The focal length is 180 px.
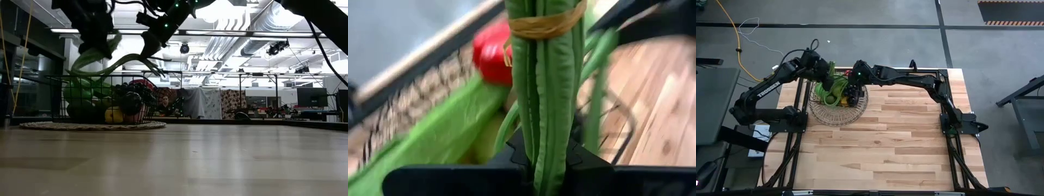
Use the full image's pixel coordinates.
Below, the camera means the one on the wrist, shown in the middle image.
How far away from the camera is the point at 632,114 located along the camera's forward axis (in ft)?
1.290

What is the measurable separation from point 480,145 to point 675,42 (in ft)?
2.029

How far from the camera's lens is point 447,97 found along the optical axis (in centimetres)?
30.3

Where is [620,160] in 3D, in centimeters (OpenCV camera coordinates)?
(19.7, 12.3, 35.4)

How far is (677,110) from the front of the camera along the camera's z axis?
0.429 metres

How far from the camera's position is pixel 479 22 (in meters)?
0.362

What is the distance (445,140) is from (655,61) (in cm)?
53.3

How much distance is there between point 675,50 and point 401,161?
0.677 metres

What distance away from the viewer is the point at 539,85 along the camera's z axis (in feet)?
0.187

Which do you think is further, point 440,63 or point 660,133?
point 660,133

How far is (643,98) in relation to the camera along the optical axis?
414 millimetres

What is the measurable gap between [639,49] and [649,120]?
0.632 ft

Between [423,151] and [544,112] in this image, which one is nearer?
[544,112]

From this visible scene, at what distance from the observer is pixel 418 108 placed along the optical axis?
0.290 m

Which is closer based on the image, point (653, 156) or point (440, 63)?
point (440, 63)

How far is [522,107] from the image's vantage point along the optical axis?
0.063m

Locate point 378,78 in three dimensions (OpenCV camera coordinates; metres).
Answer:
(-0.236, -0.035, 0.284)
